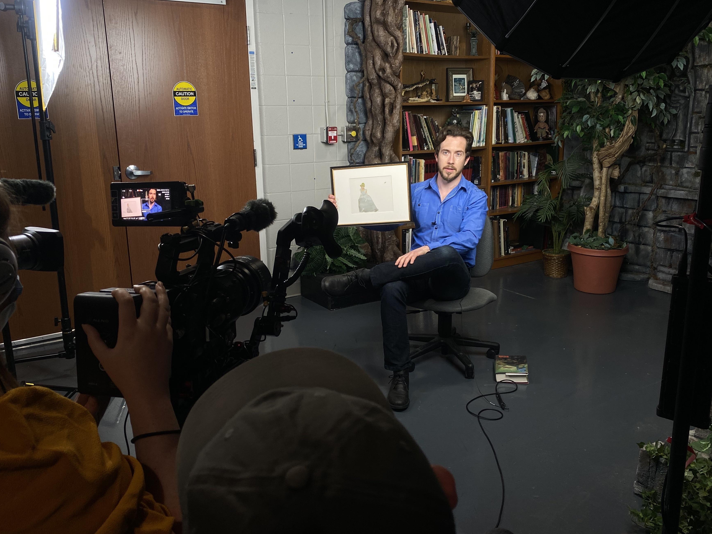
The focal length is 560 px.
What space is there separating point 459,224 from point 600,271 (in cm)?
182

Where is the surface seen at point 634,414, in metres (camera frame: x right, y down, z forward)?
(1.26, 0.67, 2.51)

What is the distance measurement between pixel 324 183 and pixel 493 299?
195 cm

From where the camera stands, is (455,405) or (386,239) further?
(386,239)

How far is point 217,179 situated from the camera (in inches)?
156

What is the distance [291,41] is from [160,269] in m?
3.47

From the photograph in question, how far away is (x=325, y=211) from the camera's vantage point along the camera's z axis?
1277mm

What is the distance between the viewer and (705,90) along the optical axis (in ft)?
13.6

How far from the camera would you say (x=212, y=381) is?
1.08m

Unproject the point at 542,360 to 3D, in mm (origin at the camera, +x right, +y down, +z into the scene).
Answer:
(1047, 525, 3116)

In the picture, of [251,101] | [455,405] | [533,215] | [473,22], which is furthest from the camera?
[533,215]

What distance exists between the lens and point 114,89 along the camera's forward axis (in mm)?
3550

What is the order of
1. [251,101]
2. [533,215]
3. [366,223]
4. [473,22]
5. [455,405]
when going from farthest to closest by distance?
[533,215], [251,101], [366,223], [455,405], [473,22]

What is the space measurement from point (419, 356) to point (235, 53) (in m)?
2.45

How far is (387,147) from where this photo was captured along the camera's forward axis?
4.34 metres

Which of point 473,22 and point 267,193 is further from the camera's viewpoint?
point 267,193

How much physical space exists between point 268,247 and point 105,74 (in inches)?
63.1

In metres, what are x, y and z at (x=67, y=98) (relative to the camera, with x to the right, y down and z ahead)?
(-1.75, -1.03, 3.41)

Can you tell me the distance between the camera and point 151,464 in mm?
837

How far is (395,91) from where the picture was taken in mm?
4287

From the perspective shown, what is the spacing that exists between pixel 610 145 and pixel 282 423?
4.59 m

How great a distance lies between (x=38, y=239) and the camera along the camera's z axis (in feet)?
3.47

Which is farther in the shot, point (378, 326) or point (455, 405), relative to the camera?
point (378, 326)
